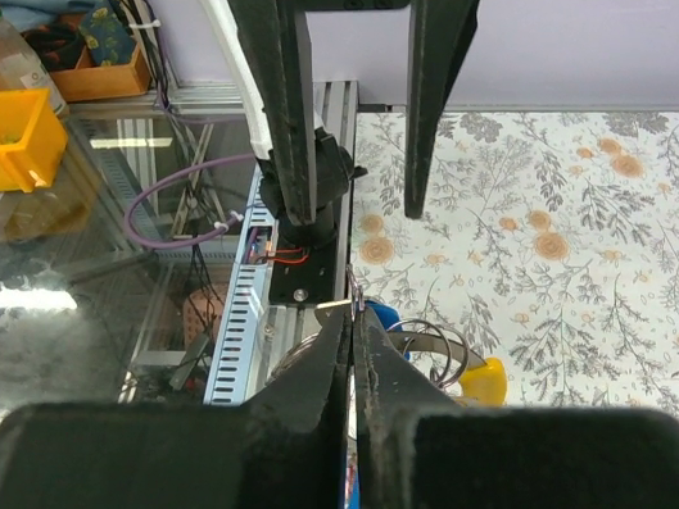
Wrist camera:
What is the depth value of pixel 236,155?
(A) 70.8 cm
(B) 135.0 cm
(A)
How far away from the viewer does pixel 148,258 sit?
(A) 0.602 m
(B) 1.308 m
(A)
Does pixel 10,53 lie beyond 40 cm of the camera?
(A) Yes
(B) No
(A)
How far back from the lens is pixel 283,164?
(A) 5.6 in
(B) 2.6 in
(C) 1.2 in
(A)
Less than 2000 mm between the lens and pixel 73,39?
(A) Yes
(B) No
(A)
